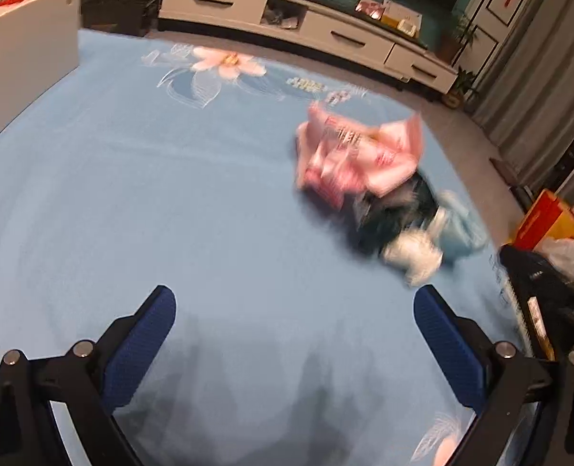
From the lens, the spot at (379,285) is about 9 in away.
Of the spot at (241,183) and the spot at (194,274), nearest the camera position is the spot at (194,274).
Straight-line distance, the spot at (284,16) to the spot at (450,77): 50 in.
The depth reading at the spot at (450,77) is 67 in.
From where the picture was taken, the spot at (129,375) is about 3 in away.
